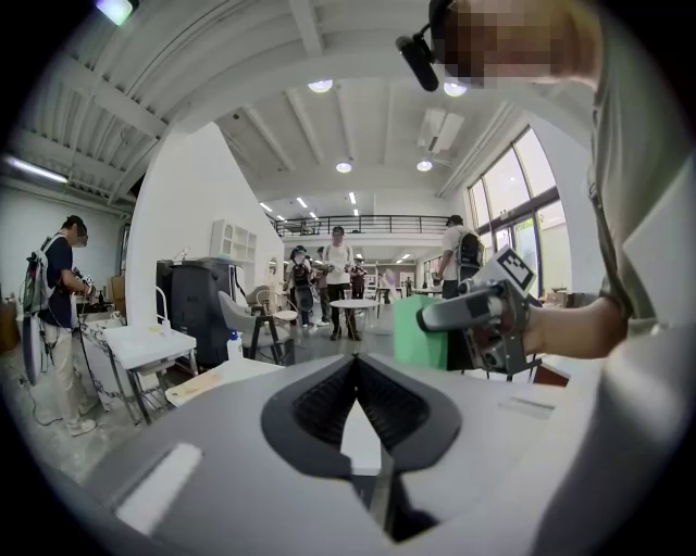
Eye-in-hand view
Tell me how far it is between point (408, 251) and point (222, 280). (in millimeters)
~6455mm

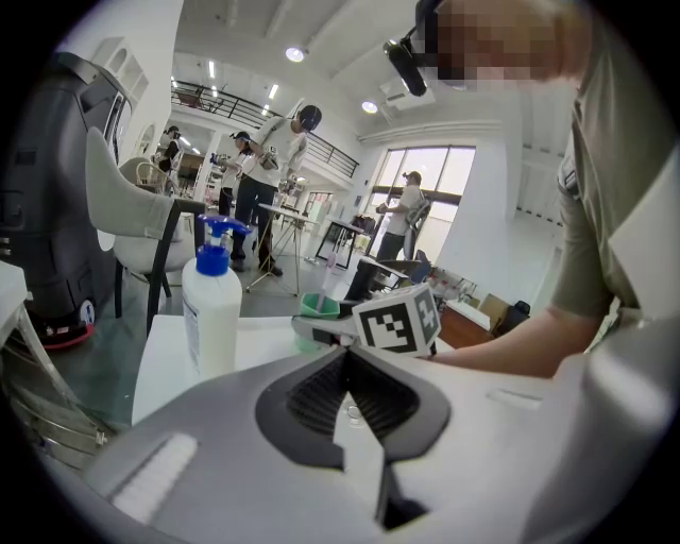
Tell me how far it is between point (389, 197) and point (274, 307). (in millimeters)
~5363mm

